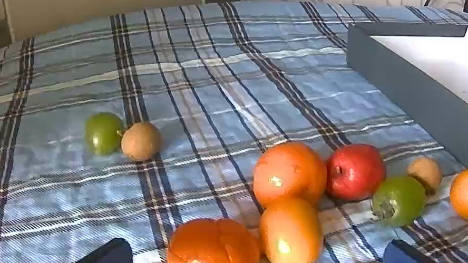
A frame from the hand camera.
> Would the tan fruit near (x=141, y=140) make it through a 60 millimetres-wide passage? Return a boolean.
true
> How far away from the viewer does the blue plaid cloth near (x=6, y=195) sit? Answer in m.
0.210 metres.
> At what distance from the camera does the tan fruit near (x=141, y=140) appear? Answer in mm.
Roughly 235 millimetres from the viewpoint.
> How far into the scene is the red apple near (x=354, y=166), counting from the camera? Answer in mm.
Depth: 206 millimetres.
